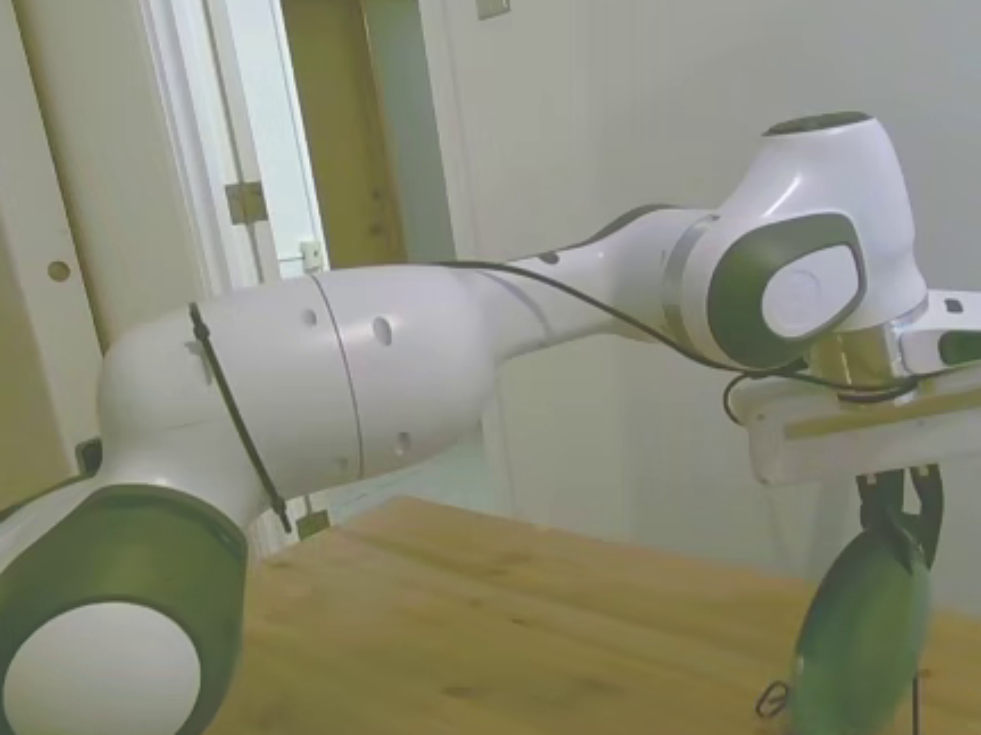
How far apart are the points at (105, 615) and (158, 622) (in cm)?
1.9
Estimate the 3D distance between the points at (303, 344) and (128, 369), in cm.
7.7
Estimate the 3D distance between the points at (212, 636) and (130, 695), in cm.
3.7
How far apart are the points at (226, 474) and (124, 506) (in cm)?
4.8
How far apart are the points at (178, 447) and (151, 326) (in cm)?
6.1
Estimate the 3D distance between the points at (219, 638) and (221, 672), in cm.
1.5
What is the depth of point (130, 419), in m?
0.395
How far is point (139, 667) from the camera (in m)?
0.344
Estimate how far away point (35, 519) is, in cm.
40.6
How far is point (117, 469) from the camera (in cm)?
39.7
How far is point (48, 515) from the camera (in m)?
0.397
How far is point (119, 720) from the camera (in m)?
0.343
